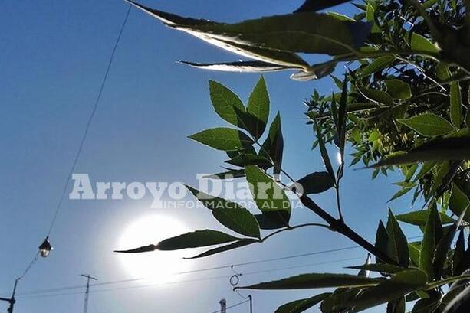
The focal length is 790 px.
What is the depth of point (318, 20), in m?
0.44
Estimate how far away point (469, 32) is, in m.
0.44
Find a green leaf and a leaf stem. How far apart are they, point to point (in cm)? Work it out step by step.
Green leaf: at (316, 282), depth ~ 48.9 cm
Leaf stem: at (343, 229), depth ~ 60.3 cm
Offset across the image ~ 4.8 cm
Depth offset = 60.3 - 48.9 = 11.4 cm
Distance = sqrt(offset across the image**2 + depth offset**2) = sqrt(4.8**2 + 11.4**2) = 12.4 cm
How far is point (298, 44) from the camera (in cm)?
44.0
